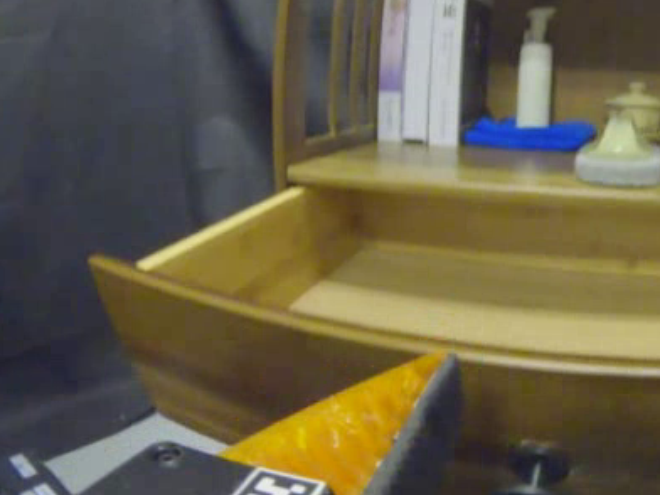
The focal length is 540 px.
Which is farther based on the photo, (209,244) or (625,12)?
(625,12)

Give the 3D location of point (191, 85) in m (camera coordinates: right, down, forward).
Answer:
(-0.370, -0.404, 1.243)

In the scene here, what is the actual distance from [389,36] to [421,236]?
26.9 cm

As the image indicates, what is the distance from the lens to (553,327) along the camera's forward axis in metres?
0.40

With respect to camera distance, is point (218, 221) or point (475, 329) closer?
point (475, 329)

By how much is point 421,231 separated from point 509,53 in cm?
33.6

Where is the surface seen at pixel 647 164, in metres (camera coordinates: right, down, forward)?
(0.245, -0.072, 0.364)

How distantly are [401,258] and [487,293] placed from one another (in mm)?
121

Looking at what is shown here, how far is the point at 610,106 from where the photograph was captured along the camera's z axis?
572 millimetres

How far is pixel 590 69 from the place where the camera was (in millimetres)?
621

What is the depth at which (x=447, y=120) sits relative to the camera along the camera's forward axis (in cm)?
59.3

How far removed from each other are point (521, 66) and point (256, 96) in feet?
2.46

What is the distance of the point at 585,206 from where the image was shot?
37.0cm

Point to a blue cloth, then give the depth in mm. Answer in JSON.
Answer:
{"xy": [531, 138], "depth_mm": 563}

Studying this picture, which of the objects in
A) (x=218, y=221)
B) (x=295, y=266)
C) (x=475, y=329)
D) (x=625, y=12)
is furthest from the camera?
(x=218, y=221)

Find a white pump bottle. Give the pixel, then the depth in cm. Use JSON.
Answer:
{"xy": [532, 66], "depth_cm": 62.1}

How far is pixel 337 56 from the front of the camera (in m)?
0.54

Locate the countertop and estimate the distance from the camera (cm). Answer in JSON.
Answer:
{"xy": [453, 174], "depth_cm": 45.3}

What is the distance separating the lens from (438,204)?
533 mm

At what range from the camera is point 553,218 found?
18.92 inches
